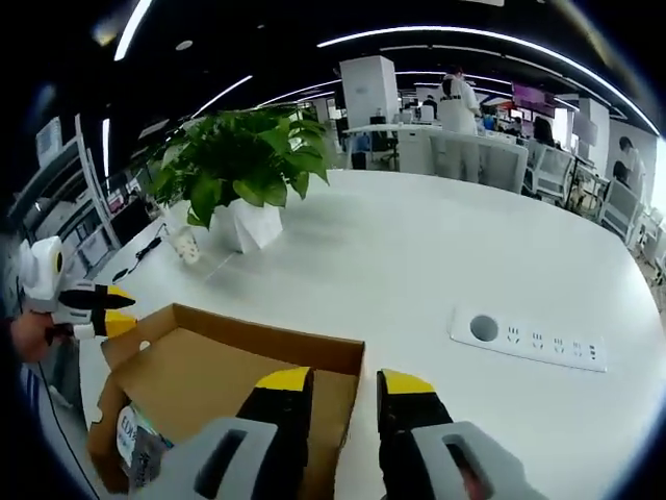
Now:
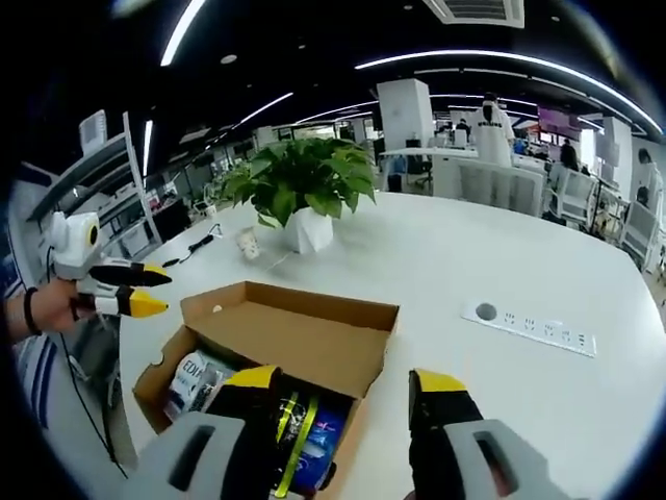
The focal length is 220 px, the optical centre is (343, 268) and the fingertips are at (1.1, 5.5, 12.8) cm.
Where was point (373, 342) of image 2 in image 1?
[338, 391]
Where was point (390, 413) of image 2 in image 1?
[361, 485]
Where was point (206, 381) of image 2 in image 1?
[140, 449]
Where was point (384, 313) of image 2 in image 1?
[347, 349]
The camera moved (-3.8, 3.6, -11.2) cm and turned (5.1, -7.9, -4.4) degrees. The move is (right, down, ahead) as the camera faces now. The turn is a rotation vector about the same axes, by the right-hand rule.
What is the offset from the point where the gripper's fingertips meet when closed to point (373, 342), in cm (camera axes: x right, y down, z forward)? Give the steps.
In image 1: (338, 391)
Lens distortion: too large to triangulate
Depth: about 27.4 cm
Right of the camera: about 3.9 cm
Down from the camera: about 9.6 cm
Offset = (right, down, depth) - fingertips = (3.9, 9.6, 27.4) - (1.1, 5.5, 12.8) = (2.8, 4.1, 14.6) cm
Is that point where the fingertips would close? no
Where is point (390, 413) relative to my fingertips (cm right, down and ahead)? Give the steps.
In image 1: (361, 485)
Lens distortion: too large to triangulate
Depth: about 21.7 cm
Right of the camera: about 5.6 cm
Down from the camera: about 17.2 cm
Offset = (right, down, depth) - fingertips = (5.6, 17.2, 21.7) - (1.1, 5.5, 12.8) = (4.5, 11.7, 8.9) cm
Is that point where the fingertips would close? no
